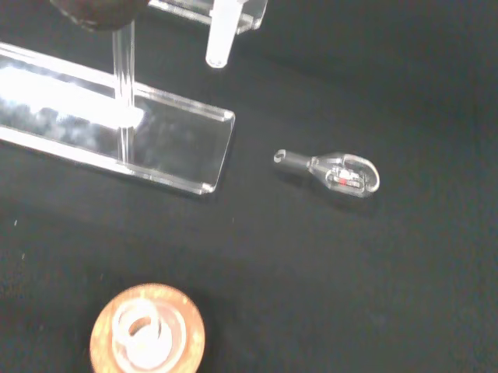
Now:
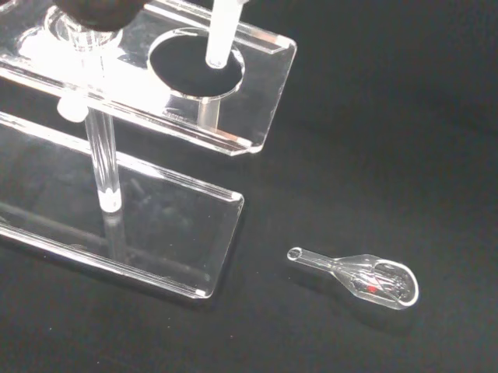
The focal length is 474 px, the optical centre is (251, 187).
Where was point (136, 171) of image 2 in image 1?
[145, 95]
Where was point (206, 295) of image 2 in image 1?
[210, 189]
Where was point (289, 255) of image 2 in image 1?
[275, 158]
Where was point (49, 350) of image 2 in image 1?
[87, 230]
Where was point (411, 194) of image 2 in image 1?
[371, 112]
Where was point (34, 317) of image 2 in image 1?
[72, 206]
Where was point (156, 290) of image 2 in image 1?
[169, 186]
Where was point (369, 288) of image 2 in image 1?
[340, 181]
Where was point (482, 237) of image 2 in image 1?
[429, 144]
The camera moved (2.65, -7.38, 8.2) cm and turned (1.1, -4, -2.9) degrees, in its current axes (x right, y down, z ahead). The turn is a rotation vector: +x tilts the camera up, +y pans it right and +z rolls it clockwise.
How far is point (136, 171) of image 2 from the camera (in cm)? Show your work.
In image 1: (145, 95)
Lens distortion: small
Without the rotation = (145, 95) rotated by (-1.1, 4, 2.9) degrees = (184, 101)
Parallax in y = 101 - 171 = -70 px
Pixels from centre = 101 - 187 = -86 px
Depth = (focal length × move down - pixels from centre × move ahead) / parallax = (474 × (-7.38) - (-86) × 8.2) / (-70) = (-3498.12 - (-705.2)) / (-70) = -2792.92 / (-70) = 39.9 cm
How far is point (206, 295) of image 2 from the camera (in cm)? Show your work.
In image 1: (210, 189)
Lens distortion: small
Without the rotation = (210, 189) rotated by (-1.1, 4, 2.9) degrees = (243, 197)
Parallax in y = 197 - 295 = -98 px
Pixels from centre = 197 - 187 = 10 px
Depth = (focal length × move down - pixels from centre × move ahead) / parallax = (474 × (-7.38) - 10 × 8.2) / (-98) = (-3498.12 - 82) / (-98) = -3580.12 / (-98) = 36.5 cm
